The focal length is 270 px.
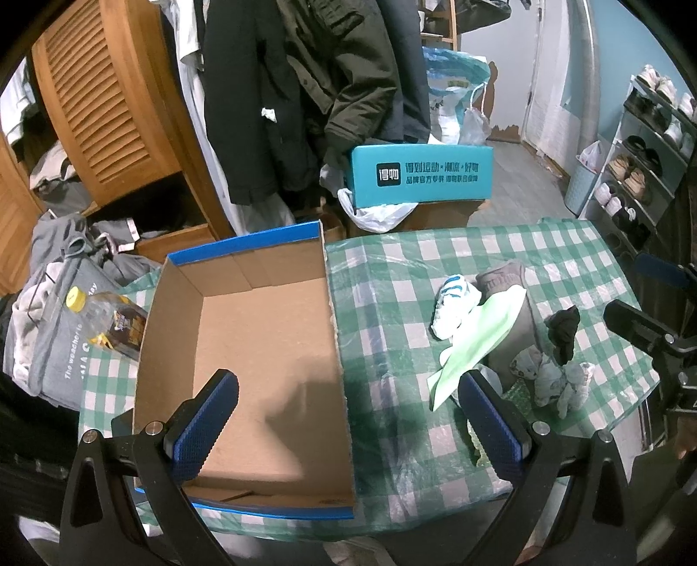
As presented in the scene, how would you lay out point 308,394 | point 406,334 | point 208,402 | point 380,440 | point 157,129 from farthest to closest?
point 157,129 > point 406,334 > point 308,394 > point 380,440 > point 208,402

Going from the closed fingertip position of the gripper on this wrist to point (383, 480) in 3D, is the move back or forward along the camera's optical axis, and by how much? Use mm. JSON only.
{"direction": "forward", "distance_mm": 108}

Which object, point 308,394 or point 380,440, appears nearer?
point 380,440

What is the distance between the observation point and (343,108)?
45.8cm

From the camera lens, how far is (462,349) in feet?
1.02

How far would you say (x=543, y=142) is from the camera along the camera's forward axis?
4.041 feet

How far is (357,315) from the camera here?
35.7 centimetres

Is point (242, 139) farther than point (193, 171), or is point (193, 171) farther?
point (193, 171)

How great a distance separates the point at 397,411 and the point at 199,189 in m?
0.76

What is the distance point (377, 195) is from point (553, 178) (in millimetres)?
1474

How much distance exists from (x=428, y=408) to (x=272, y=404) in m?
0.19

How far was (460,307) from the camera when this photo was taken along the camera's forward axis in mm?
324

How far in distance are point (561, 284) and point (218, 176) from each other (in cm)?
80.8

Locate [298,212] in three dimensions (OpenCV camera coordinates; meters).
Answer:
(-0.170, -0.283, 0.894)

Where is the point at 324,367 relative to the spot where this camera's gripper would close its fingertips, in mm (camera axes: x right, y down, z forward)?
(-28, 59, 198)

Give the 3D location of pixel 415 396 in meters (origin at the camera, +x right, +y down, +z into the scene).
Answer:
(0.081, 0.121, 0.291)

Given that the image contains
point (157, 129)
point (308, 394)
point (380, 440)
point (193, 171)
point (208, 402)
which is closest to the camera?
point (208, 402)

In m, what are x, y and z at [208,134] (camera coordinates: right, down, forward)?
(-0.302, -0.348, 0.450)

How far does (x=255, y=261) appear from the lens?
0.35 m

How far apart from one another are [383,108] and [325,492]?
632mm

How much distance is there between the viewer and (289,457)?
0.881ft

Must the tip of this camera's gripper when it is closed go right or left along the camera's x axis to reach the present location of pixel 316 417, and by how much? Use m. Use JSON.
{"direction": "left", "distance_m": 0.037}

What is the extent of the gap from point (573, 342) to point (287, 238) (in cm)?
43.9

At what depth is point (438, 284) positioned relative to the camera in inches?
15.27

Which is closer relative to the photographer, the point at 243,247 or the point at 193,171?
the point at 243,247

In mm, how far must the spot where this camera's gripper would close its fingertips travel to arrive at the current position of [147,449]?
99

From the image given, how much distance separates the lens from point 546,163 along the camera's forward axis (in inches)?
49.83
